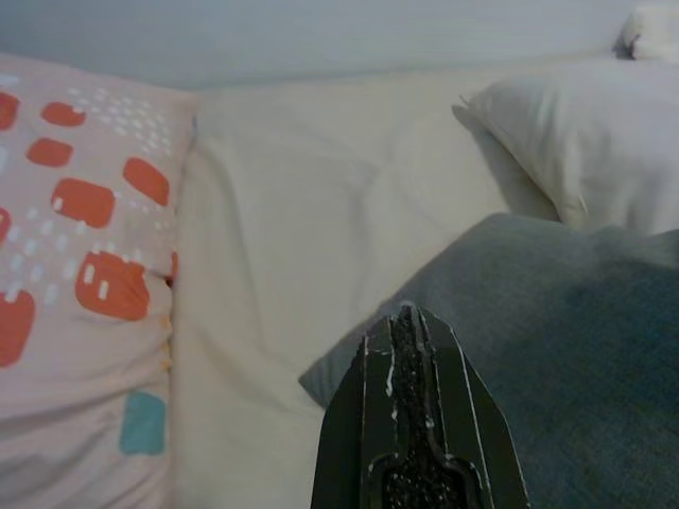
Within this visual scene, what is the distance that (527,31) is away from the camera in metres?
0.872

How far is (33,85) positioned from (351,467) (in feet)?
1.956

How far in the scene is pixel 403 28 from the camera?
0.823 metres

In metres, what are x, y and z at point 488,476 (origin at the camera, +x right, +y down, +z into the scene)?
(0.021, 0.032, 0.063)

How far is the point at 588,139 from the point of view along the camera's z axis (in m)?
0.481

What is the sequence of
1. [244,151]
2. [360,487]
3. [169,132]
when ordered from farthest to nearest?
[244,151]
[169,132]
[360,487]

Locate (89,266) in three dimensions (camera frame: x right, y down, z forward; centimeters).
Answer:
(-21.7, 0.8, 36.7)

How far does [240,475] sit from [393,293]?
0.231 meters

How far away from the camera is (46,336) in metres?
0.319

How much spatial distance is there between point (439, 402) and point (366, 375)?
1.5 cm

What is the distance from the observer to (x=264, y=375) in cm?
41.5

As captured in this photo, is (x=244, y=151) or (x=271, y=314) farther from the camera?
(x=244, y=151)

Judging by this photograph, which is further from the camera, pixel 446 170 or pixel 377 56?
pixel 377 56

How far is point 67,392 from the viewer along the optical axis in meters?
0.310

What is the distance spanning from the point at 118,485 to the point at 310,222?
0.340 metres

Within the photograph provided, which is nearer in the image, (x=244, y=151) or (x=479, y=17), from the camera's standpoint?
(x=244, y=151)

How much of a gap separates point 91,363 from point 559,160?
51.1cm

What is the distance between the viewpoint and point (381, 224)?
547 millimetres

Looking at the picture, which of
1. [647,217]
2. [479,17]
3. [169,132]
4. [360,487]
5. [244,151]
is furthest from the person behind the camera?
[479,17]

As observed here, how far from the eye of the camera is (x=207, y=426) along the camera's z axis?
385 mm

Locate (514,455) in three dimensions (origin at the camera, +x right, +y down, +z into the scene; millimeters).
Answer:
(26, 31, 67)

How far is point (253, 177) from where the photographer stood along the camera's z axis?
61.2 centimetres

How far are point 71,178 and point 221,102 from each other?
41.6 cm
